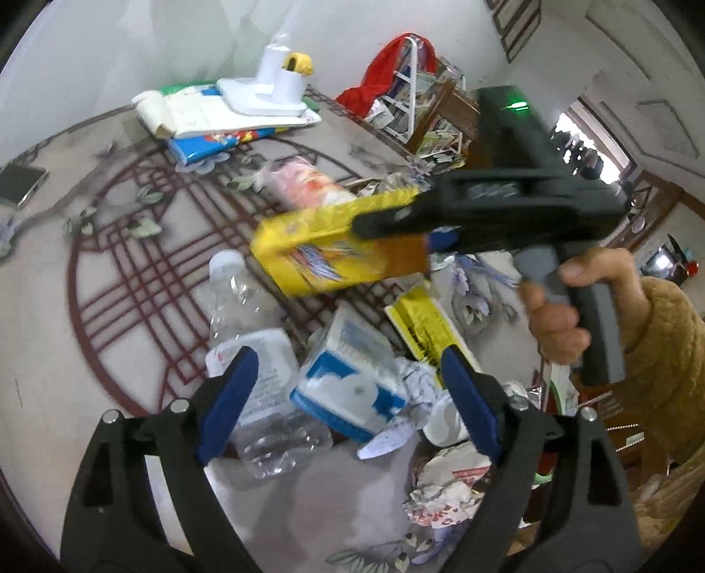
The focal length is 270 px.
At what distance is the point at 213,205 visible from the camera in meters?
0.269

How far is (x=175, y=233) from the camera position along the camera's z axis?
230 mm

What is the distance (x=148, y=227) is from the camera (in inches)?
8.59

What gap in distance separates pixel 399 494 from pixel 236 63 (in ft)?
2.633

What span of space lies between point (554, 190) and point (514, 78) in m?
3.641

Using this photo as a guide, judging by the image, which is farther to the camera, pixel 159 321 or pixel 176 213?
pixel 176 213

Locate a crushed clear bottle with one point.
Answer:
(260, 352)

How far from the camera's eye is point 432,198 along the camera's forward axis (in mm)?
129

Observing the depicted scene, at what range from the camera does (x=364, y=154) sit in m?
0.477

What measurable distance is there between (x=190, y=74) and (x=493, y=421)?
691mm

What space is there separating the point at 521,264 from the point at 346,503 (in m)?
0.217

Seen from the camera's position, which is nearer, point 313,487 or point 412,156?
point 313,487

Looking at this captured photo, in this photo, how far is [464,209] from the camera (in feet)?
0.391

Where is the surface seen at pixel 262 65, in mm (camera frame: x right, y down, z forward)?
(-173, -415, 394)

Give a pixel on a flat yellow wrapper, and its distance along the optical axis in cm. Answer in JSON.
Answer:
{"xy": [427, 325], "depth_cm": 24.4}

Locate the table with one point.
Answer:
[53,352]

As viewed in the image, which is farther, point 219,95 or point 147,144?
point 219,95

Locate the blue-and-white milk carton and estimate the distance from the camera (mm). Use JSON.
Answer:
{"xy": [353, 388], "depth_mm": 143}

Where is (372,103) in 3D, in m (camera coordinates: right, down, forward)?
(0.083, -0.645, 0.865)

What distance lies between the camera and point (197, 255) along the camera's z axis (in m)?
0.228

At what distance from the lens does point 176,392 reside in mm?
158
